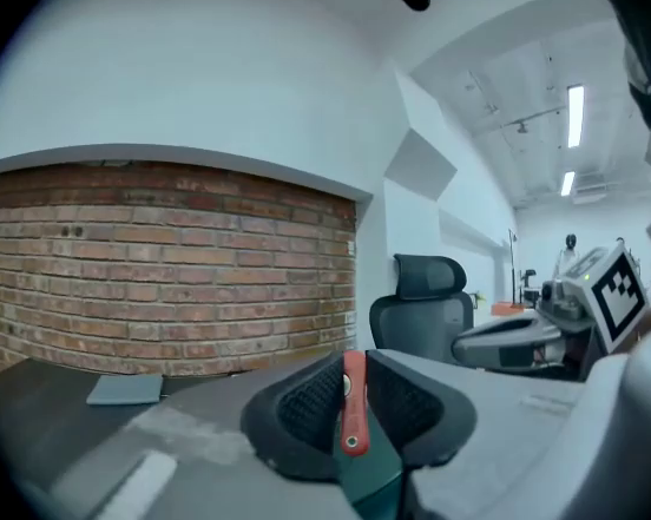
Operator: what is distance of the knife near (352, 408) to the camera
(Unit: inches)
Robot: 3.4 inches
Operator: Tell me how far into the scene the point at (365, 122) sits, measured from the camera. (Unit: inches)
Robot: 27.5 inches
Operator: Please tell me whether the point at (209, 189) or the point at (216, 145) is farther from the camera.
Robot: the point at (209, 189)
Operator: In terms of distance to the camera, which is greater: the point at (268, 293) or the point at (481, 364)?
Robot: the point at (268, 293)
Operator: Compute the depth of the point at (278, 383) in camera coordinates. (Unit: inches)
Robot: 2.5 inches
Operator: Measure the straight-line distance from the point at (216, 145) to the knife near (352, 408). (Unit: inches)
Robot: 24.7 inches
